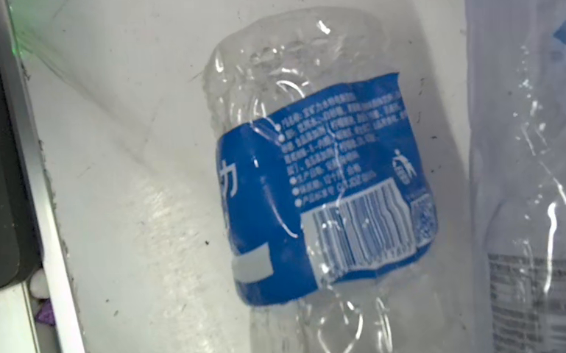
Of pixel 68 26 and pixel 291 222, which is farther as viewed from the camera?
pixel 68 26

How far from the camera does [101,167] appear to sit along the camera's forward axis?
0.21m

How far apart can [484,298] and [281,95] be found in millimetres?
85

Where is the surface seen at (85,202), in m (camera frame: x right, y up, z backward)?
(-0.078, -0.008, -0.205)

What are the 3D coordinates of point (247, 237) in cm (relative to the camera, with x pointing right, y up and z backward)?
(-0.9, -1.5, -14.1)

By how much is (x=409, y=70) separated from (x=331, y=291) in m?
0.10

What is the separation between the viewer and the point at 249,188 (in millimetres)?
139

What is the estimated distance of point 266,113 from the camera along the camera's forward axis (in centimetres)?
13.8

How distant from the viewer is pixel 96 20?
210 millimetres

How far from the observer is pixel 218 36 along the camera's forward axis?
202 millimetres

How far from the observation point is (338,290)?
0.13 metres

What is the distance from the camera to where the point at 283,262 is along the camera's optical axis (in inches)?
5.29

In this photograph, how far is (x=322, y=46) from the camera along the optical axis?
0.13 meters

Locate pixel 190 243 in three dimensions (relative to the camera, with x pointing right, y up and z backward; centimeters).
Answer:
(-3.5, -2.3, -19.9)

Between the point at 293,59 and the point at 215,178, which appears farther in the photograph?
the point at 215,178

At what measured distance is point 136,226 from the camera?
7.98 inches

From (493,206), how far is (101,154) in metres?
0.15

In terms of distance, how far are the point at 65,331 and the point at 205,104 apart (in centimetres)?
9.7

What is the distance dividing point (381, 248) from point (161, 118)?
11.2 centimetres

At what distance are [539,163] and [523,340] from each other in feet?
0.16

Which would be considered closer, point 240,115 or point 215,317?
point 240,115
